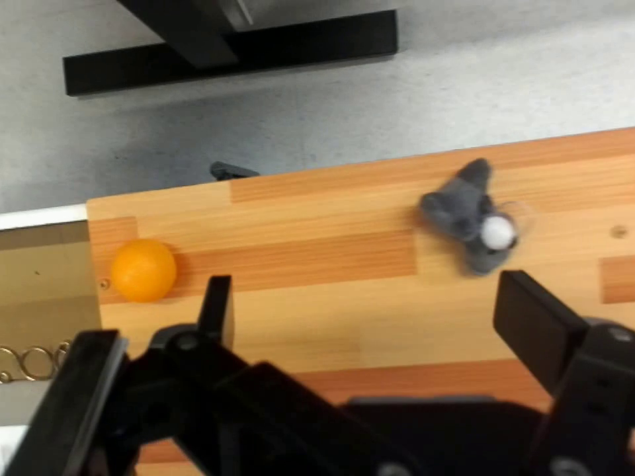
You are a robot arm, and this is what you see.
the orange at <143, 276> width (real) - 4.3 cm
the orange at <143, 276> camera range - 32.2 cm
